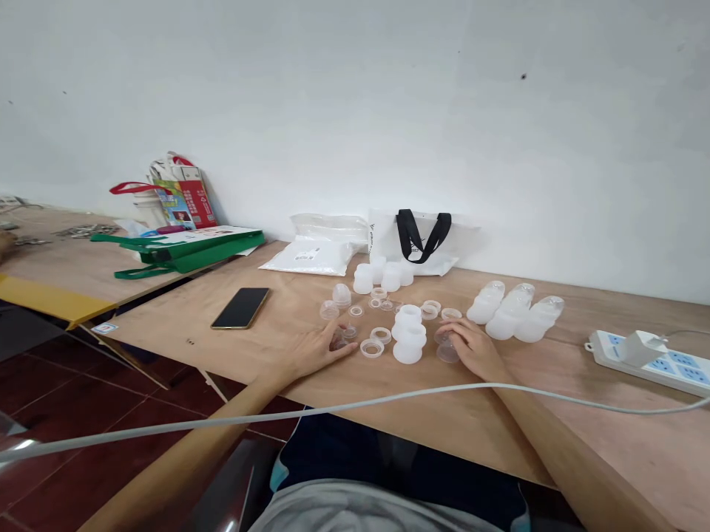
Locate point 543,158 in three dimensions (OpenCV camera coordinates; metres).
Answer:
(0.959, -0.725, 1.171)

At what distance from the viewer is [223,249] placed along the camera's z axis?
2.564 ft

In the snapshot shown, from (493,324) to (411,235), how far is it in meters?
0.307

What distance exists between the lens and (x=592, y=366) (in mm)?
413

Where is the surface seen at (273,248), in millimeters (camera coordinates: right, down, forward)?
(-301, -84, 890)

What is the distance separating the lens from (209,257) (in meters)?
0.745

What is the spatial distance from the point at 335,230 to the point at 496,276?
57.7 centimetres

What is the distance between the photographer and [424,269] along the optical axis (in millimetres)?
669

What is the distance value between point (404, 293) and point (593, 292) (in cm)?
53.7

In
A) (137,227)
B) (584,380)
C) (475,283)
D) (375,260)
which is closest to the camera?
(584,380)

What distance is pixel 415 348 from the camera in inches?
15.43

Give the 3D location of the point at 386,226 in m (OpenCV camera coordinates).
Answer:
(0.082, -0.133, 0.601)

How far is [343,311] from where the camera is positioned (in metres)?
0.554

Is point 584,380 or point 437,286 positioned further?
point 437,286

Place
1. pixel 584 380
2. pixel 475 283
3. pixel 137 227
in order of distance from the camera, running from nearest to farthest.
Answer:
pixel 584 380
pixel 475 283
pixel 137 227

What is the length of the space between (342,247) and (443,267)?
318 mm

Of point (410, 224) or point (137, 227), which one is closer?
point (410, 224)

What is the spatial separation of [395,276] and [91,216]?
1.633 meters

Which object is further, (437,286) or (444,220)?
(437,286)

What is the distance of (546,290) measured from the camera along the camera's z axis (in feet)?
2.114

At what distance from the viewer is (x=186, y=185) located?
2.710ft

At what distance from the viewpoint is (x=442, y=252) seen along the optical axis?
0.676 meters

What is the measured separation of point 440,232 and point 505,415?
1.477 feet
